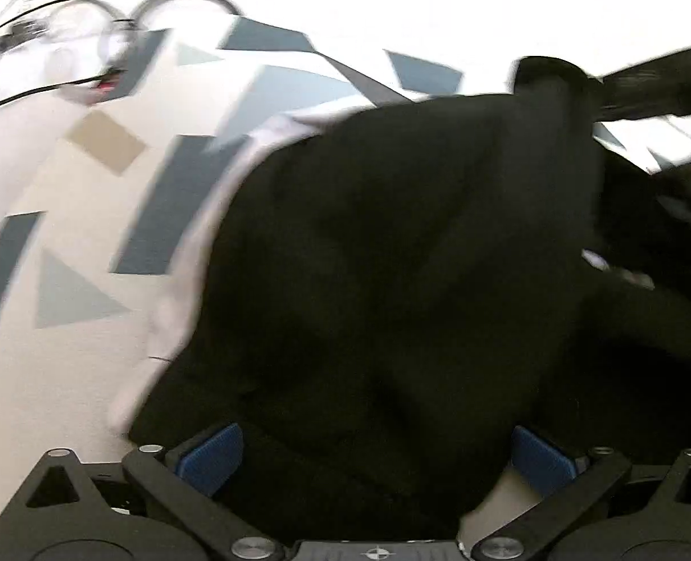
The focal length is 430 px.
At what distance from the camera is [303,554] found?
5.6 centimetres

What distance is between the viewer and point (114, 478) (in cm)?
8.2

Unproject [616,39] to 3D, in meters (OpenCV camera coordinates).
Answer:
(0.360, -0.350, 0.430)

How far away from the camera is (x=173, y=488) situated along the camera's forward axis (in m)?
0.07

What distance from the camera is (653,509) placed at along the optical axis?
2.15 inches

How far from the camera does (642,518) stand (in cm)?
5.3

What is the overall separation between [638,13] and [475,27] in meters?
0.25

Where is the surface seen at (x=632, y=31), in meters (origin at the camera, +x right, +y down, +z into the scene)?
(0.384, -0.366, 0.416)

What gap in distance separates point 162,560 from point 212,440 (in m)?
0.06

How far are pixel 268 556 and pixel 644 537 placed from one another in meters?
0.06

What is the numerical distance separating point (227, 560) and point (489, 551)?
0.04 m

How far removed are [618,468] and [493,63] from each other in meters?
0.54

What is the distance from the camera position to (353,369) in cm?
14.7

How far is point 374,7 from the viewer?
1.415 ft

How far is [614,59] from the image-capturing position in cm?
45.3

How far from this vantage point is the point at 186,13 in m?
0.41

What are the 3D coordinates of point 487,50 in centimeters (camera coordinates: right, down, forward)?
(17.4, -30.2, 46.9)
